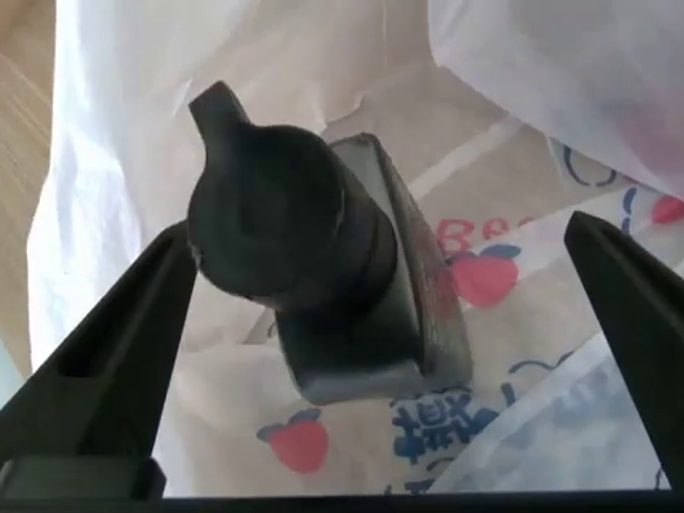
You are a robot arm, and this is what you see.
Prompt: quick q: the black cap located at <317, 271> farther from cam than the point at <556, 151>? Write 1 for yes and 0 for no.
Response: 0

Prompt: Quick one: depth of the point at <339, 445>, in m?
Response: 0.194 metres.

Prompt: How far away from the viewer does the point at <103, 133> sit, in m?
Response: 0.101 metres.

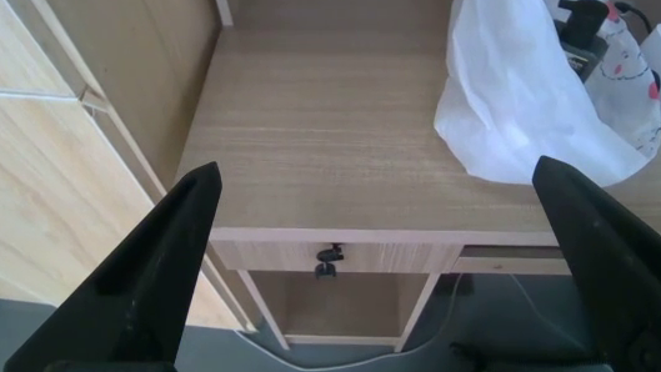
Prompt: quick q: the point at <540, 265> farther from cam than the point at <591, 64>? Write 1 for yes and 0 for no.
Response: 1

Prompt: Quick one: depth of the wooden counter located at <311, 121>, in m?
Response: 0.489 metres.

Prompt: How far away from the viewer does the point at <269, 220> sit, in m?
Response: 0.415 metres.

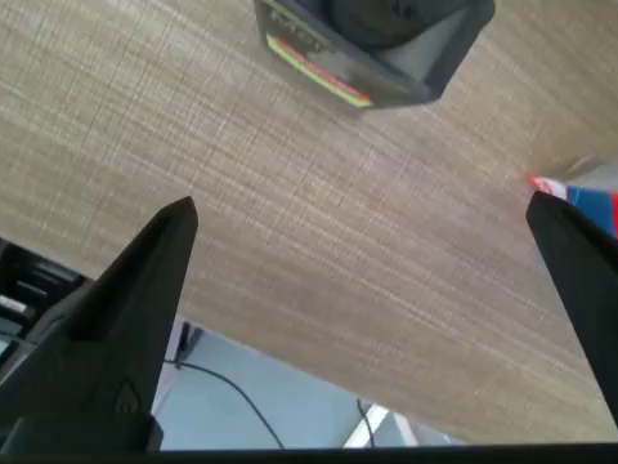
Prompt: Quick one: depth of the wood-grain desk located at <148, 116>, in m?
Response: 0.204 metres.

Prompt: How far away from the viewer does the point at <30, 170> sit, in m?
Response: 0.206 metres.

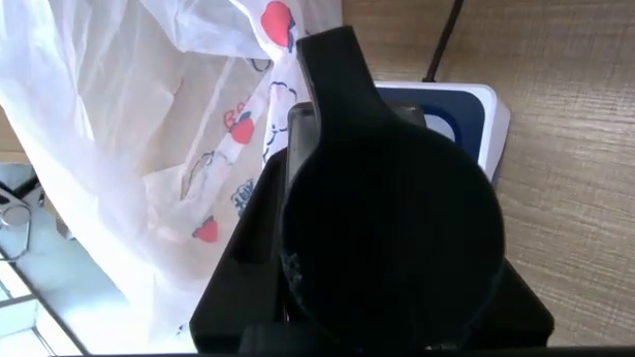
Prompt: Quick one: depth of the bag located at <161, 127>, in m?
Response: 0.367 metres.

Prompt: How far away from the viewer does the scanner located at <479, 115> sit, in m?
Response: 0.145 metres.

